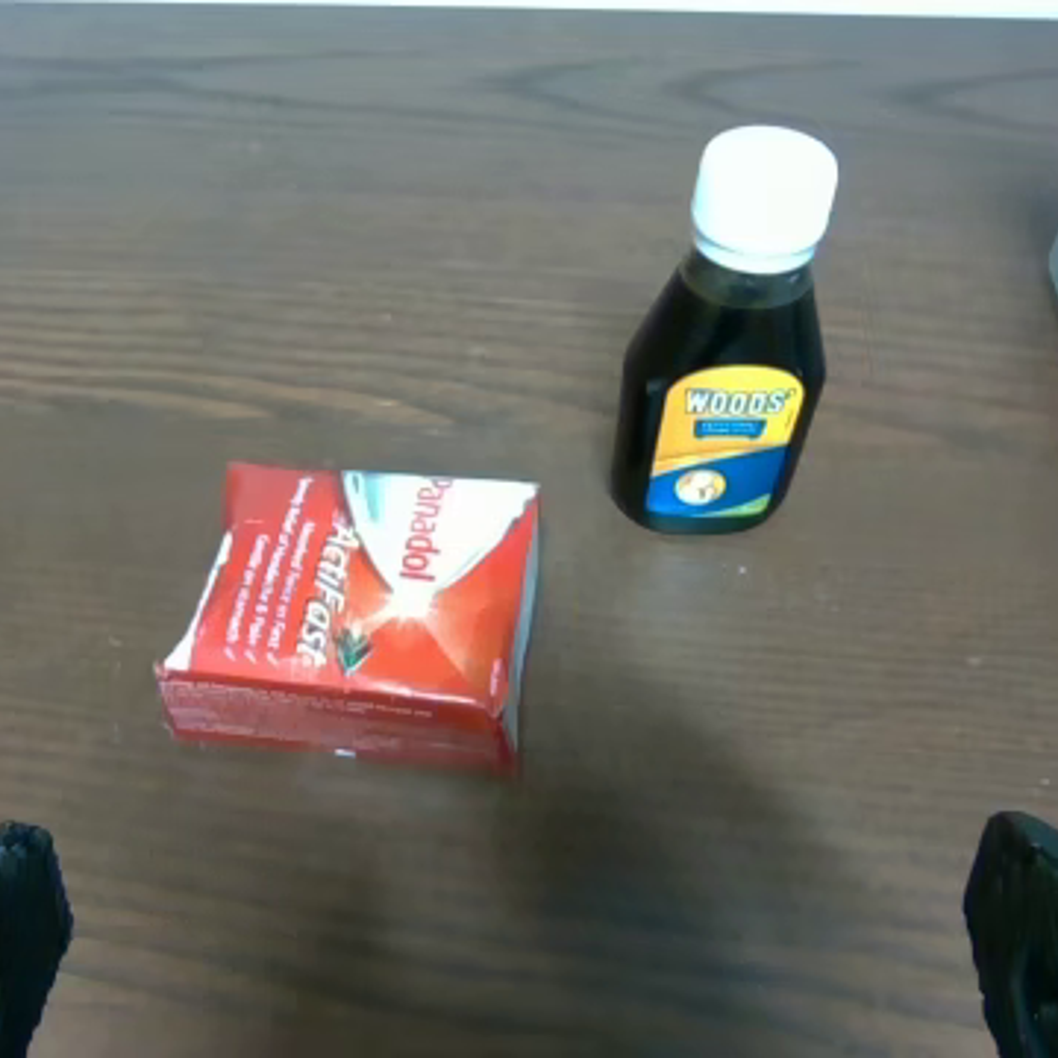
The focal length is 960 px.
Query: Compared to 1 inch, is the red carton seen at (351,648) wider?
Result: yes
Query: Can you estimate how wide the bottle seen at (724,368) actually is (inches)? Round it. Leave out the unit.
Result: 2
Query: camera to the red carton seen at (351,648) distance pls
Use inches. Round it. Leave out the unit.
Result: 9
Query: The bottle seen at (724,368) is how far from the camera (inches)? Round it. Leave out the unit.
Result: 9
